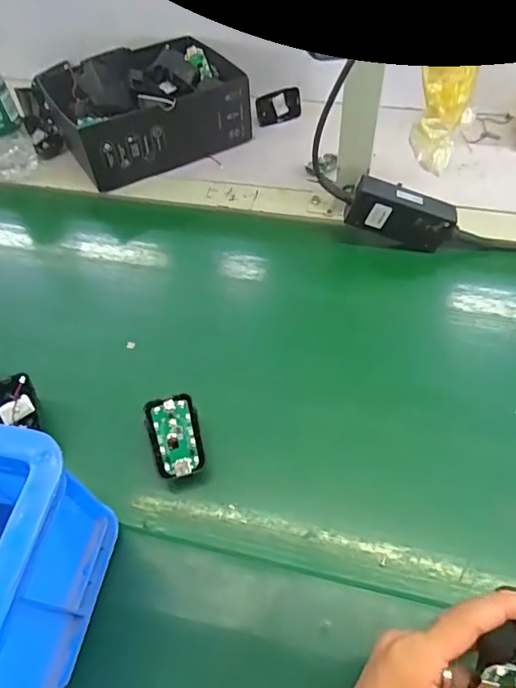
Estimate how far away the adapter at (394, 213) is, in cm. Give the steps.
Edge pixels: (353, 196), (452, 234)
Physical span: about 11.9 cm
Span in the image = sqrt((452 - 353)^2 + (234 - 196)^2) = 106 px
Focal length: about 500 px
Distance = focal length * physical span / span in the image = 500 * 11.9 / 106 = 56.1 cm
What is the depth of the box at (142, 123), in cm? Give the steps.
Edge pixels: (60, 135), (243, 72)
Physical span: about 27.8 cm
Span in the image = sqrt((243 - 60)^2 + (135 - 72)^2) = 194 px
Distance = focal length * physical span / span in the image = 500 * 27.8 / 194 = 71.6 cm
